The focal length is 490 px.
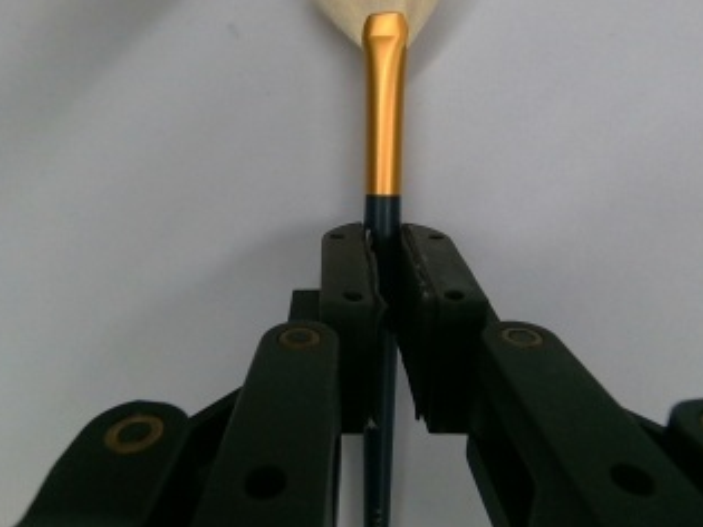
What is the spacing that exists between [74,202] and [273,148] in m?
0.04

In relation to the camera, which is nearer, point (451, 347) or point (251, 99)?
point (451, 347)

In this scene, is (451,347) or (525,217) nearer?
(451,347)

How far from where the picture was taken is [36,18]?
3.86 inches

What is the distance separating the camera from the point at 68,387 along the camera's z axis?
0.11m

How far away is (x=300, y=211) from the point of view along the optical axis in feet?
0.34

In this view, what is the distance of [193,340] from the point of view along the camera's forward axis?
107 millimetres

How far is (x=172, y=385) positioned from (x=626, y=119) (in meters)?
0.12

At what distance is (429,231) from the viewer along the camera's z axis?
9.9 centimetres

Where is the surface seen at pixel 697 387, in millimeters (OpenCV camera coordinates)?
(80, 29, 111)

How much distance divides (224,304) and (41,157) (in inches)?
1.94

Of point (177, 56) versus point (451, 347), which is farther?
point (177, 56)

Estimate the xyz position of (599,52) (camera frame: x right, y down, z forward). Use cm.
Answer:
(5.2, -4.4, 10.1)

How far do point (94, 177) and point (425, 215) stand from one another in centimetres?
7.1

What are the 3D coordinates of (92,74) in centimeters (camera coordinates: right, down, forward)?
(-5.4, -3.9, 10.0)

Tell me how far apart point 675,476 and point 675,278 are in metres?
0.07

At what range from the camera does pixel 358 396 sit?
7.4 centimetres

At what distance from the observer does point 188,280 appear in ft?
0.35

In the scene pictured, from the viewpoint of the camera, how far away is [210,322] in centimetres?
10.7

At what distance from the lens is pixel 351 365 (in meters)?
0.07

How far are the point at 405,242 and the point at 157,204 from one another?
0.176 feet
